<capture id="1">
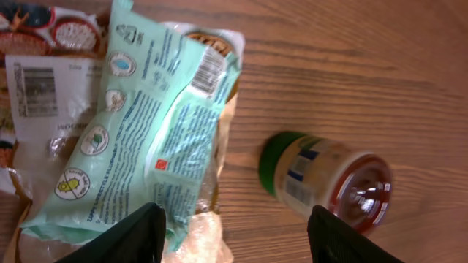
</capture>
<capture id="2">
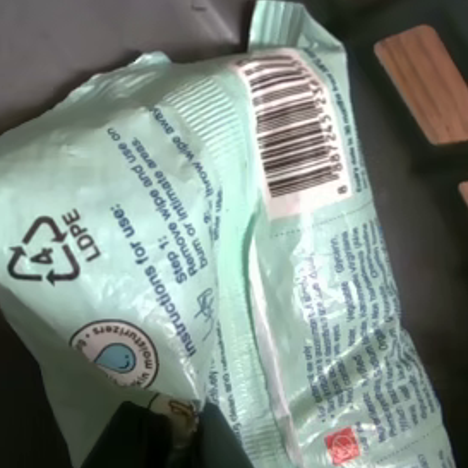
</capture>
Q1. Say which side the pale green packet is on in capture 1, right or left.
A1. left

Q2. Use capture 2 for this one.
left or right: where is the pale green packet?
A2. left

